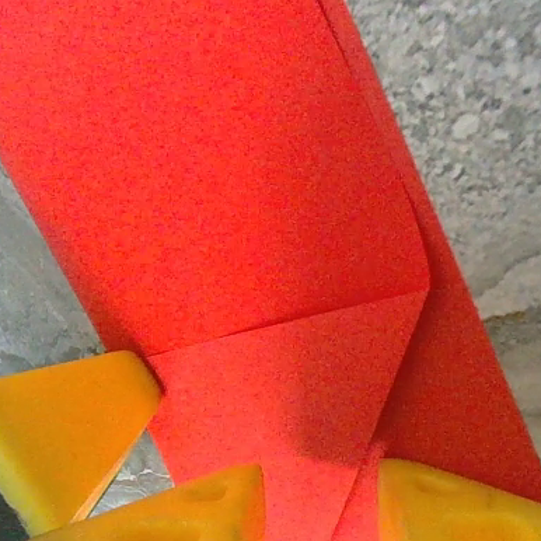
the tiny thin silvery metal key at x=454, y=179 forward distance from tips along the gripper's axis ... not found
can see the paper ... yes
